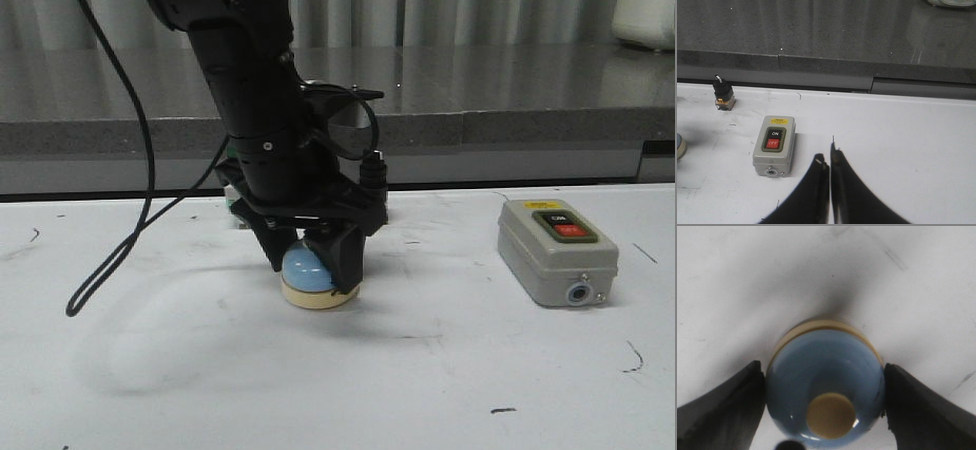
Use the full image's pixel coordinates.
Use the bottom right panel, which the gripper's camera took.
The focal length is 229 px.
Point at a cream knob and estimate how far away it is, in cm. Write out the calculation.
Pixel: (830, 414)
Endpoints: (807, 416), (854, 416)
Size in the image = 854 − 807 = 47 px
Physical size ≈ 2.0 cm
Distance = focal length × physical size / size in the image = 229 × 2.0 / 47 = 9.7 cm
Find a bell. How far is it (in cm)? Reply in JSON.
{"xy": [817, 361], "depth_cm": 9.8}
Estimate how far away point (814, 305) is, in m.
0.134
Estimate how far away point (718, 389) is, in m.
0.086
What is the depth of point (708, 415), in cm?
7.0
